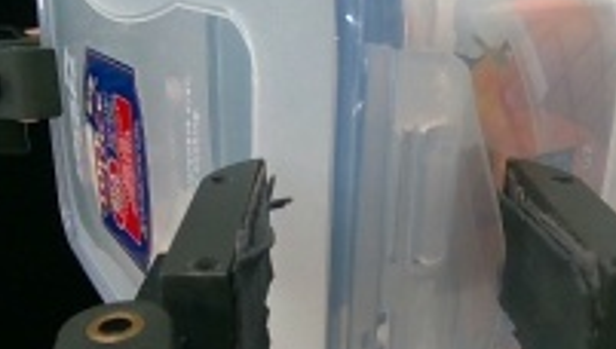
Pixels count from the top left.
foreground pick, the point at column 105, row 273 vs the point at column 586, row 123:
point at column 586, row 123
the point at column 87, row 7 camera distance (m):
0.214
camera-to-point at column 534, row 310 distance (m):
0.087
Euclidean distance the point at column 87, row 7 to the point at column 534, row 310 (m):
0.177
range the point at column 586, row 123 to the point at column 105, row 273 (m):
0.194
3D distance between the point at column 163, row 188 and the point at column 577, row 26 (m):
0.123
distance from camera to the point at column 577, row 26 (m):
0.099
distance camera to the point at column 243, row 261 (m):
0.077
